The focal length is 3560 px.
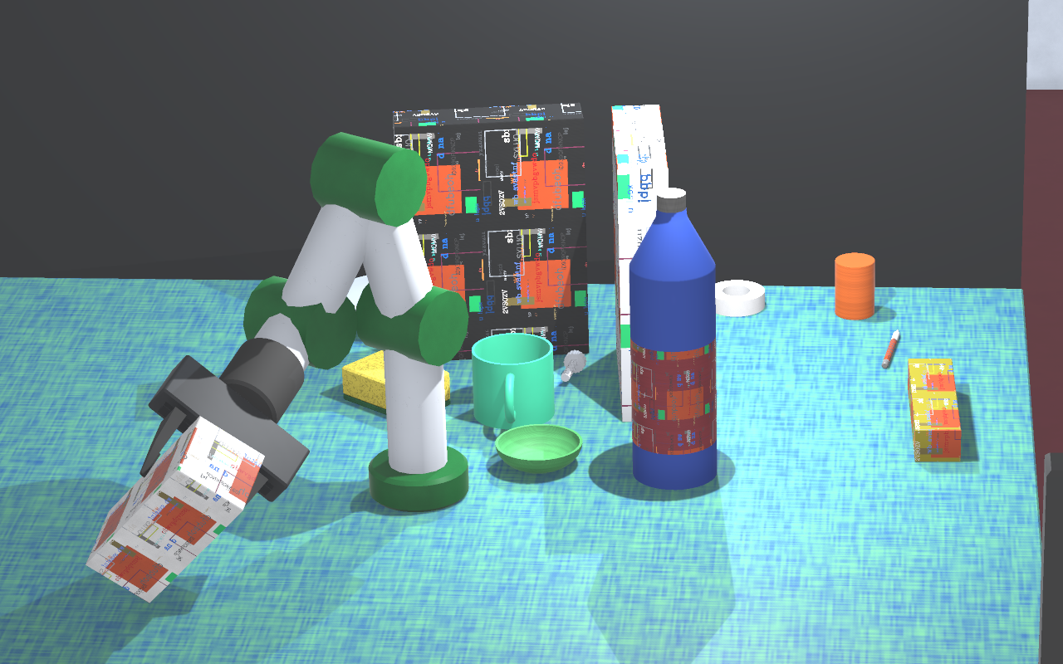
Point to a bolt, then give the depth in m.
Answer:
[573, 364], 3.952 m

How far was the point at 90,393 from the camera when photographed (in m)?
3.956

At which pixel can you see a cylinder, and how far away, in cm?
(854,286), 407.2 cm

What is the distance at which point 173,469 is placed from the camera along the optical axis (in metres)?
3.313

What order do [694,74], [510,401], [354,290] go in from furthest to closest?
[694,74]
[354,290]
[510,401]

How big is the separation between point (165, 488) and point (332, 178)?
37.4 centimetres

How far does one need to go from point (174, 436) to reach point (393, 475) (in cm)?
31.0

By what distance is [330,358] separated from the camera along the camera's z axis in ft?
11.778

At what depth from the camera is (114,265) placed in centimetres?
463.5

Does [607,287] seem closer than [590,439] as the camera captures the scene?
No

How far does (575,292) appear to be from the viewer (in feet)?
13.091

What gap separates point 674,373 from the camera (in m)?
3.631

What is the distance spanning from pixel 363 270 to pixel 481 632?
4.161 feet

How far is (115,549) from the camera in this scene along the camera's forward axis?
11.154 ft

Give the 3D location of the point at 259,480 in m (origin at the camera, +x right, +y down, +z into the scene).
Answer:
(-0.263, 0.144, 3.453)

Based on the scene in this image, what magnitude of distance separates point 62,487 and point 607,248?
1051mm

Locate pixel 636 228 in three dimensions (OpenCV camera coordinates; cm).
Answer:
(11.1, -10.9, 375.7)

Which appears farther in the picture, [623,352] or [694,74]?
[694,74]

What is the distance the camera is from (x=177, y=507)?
3334mm
